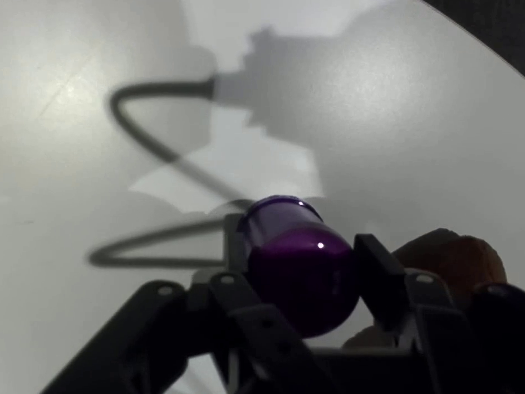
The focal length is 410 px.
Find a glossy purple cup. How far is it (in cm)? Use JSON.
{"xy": [300, 283], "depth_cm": 15.2}
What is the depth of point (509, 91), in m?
0.177
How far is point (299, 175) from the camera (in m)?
0.198
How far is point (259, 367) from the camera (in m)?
0.083
